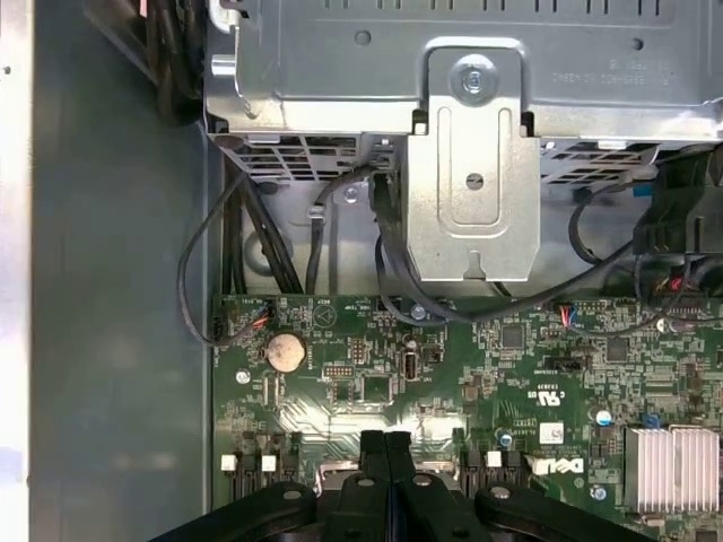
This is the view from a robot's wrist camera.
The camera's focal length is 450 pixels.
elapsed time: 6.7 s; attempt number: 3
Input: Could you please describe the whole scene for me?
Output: The photo looks into an open metal computer chassis, with a green circuit board across the lower part and a silver metal housing with a bracket at the top. Dark cables run between the housing and the board, and a plain grey panel lies along the left side. A black gripper reaches in from the bottom edge, over the board.
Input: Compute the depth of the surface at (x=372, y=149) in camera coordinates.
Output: Approx. 18.2 cm.
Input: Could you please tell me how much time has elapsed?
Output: The elapsed time is 6.7 s.
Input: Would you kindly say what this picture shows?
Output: It shows the inside of an opened computer with a green Dell motherboard, dark cables and a metal housing, seen from above a black gripper.
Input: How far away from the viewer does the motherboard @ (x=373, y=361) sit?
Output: Approx. 24.2 cm.
